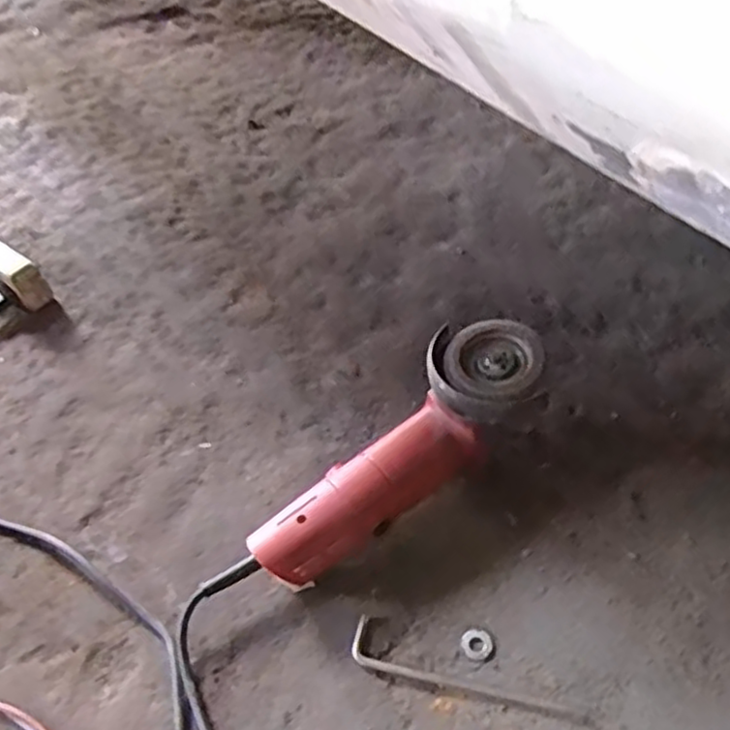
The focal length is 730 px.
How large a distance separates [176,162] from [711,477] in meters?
0.689

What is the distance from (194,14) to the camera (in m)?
1.108

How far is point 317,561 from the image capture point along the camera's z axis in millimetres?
553

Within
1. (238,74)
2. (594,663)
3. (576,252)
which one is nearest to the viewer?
(594,663)

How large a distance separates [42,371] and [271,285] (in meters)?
0.245

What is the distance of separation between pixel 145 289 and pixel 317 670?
456 mm

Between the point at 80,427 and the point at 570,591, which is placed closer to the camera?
the point at 570,591

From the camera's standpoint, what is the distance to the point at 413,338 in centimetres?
73.5

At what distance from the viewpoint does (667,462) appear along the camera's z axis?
61.6 cm

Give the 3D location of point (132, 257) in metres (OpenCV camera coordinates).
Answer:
(-0.251, -0.114, 0.831)

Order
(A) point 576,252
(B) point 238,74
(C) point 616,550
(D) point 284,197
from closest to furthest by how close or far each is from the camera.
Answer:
(C) point 616,550, (A) point 576,252, (D) point 284,197, (B) point 238,74

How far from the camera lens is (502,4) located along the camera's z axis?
19.2 centimetres

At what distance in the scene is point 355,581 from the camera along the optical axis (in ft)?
1.859

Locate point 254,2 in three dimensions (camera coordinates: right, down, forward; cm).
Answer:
(-15.5, -51.1, 112.8)

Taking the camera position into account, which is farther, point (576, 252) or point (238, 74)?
point (238, 74)

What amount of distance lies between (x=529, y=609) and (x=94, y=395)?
1.499ft

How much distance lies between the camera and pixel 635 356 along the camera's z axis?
687 mm

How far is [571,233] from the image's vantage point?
794mm

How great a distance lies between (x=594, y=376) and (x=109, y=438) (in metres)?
0.456

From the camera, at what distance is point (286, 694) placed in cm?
52.5

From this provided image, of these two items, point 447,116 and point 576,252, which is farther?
point 447,116

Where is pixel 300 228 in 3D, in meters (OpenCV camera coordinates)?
(-0.070, -0.150, 0.850)

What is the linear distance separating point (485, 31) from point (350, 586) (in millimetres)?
447
